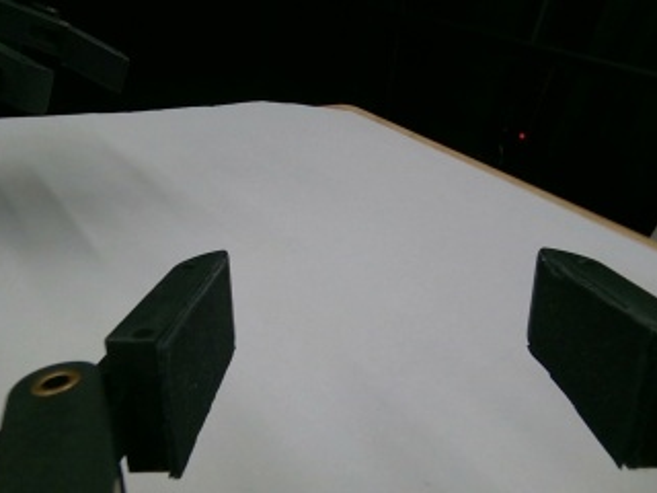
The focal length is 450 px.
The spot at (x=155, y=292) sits 8.0 cm from the camera.
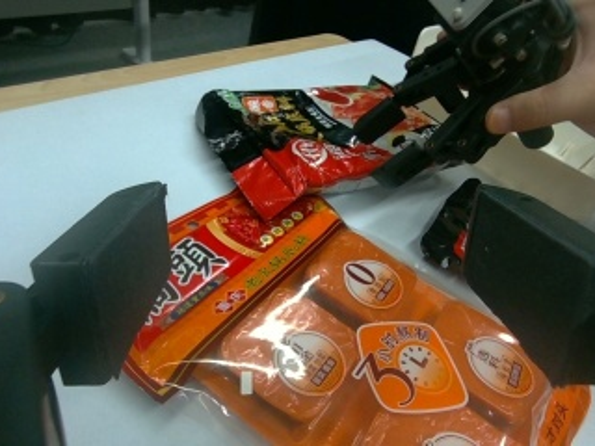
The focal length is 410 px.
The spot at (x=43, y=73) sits 160.1 cm from the camera.
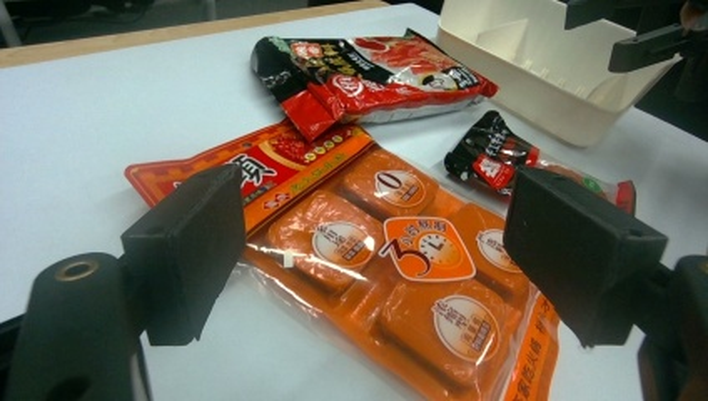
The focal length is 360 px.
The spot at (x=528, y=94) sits 38.5 cm from the camera.
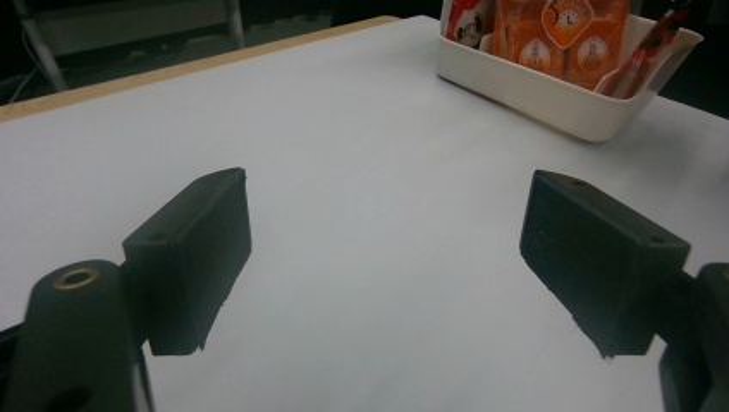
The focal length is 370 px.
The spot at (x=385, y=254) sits 25.2 cm from the camera.
